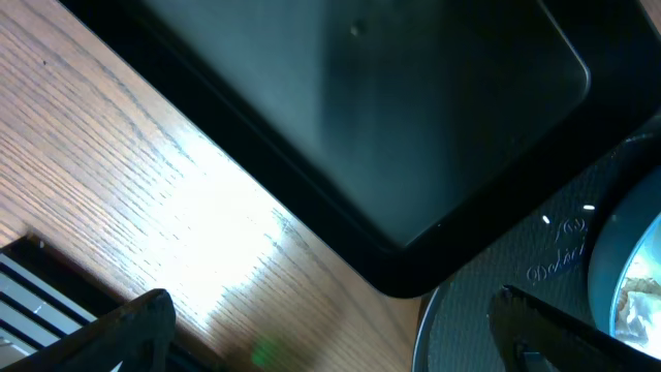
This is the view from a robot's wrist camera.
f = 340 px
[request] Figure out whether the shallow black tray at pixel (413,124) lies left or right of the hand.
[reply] Right.
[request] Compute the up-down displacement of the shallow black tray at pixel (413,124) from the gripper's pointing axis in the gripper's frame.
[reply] Up 0.016 m.
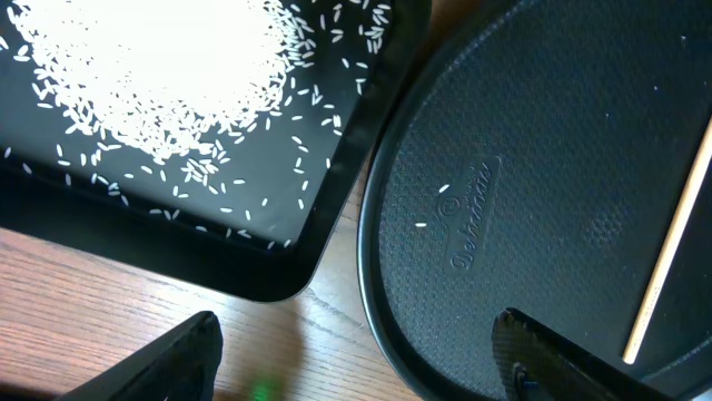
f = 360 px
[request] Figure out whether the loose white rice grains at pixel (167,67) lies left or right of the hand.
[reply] Left.
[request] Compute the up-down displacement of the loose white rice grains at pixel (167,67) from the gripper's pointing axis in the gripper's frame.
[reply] Up 0.052 m.
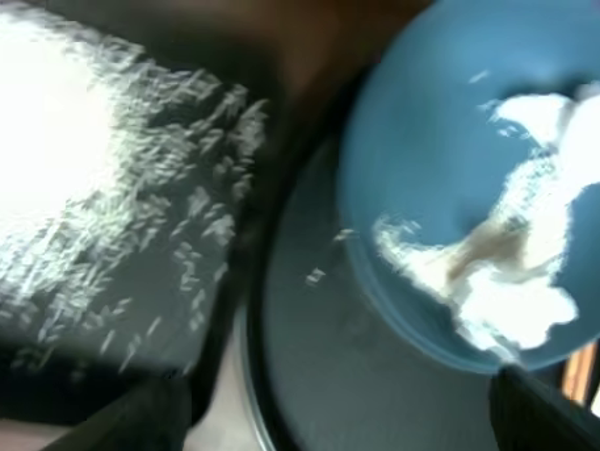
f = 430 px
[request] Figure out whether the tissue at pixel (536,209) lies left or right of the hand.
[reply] Right.
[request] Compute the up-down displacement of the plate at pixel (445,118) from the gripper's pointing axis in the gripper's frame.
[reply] Up 0.024 m.
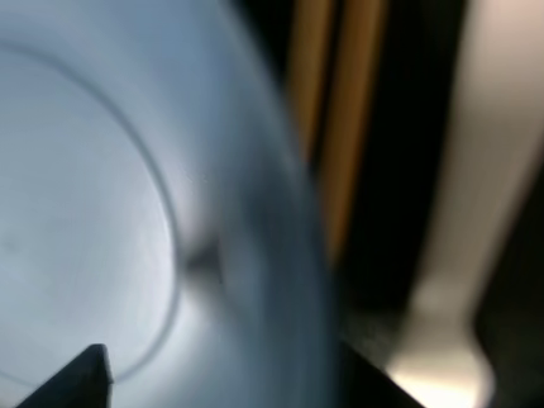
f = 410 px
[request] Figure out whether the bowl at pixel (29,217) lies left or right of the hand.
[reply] Left.
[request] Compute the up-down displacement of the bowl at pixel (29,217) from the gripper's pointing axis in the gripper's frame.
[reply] Up 0.022 m.
